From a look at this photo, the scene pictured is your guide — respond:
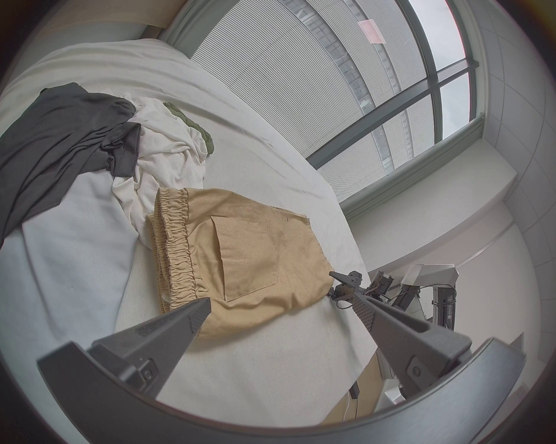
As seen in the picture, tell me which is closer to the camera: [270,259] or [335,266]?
[270,259]

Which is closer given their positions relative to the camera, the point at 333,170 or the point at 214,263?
the point at 214,263

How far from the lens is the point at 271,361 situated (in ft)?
0.630

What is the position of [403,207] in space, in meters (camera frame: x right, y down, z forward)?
(1.614, -0.187, 1.611)

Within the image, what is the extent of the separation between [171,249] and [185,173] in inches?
4.79

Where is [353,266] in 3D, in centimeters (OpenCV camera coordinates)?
(41.4, 24.6, 76.8)

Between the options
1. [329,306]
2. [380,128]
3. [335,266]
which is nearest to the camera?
[329,306]

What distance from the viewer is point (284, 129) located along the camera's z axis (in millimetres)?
1174

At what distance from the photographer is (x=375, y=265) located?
1695 millimetres

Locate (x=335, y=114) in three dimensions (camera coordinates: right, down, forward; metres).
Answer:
(0.503, -0.946, 1.120)

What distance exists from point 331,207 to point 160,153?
103.1 cm

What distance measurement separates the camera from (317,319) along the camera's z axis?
329 mm

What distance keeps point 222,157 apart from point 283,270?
310 mm

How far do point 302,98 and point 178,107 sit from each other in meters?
1.061

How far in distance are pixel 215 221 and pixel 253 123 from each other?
2.232 feet

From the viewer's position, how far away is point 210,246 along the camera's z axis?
189mm

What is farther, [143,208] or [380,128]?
[380,128]

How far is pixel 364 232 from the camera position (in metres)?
1.886

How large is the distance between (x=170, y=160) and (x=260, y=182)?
28.1 centimetres

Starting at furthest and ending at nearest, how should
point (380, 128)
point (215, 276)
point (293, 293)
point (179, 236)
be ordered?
1. point (380, 128)
2. point (293, 293)
3. point (215, 276)
4. point (179, 236)

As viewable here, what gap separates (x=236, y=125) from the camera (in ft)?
1.591

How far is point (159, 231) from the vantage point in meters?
0.133

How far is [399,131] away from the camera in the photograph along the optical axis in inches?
44.74
